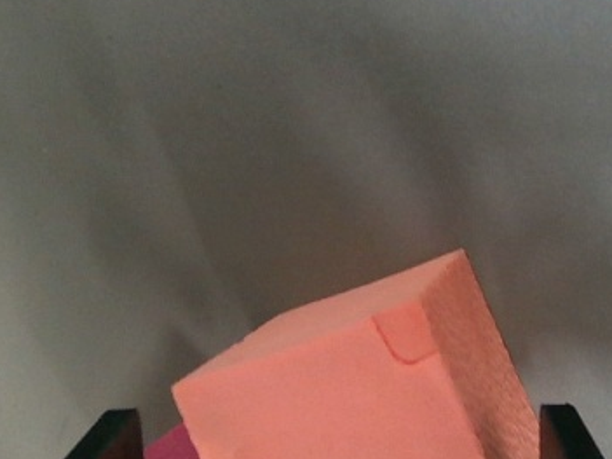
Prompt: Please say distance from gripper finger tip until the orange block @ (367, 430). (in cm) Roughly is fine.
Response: I estimate 4 centimetres.

